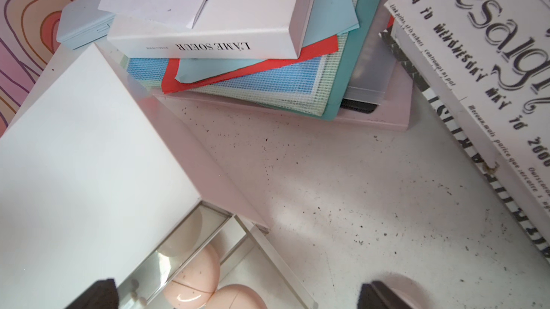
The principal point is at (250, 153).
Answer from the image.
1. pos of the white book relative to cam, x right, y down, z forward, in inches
(-1.4, -4.5, 11.3)
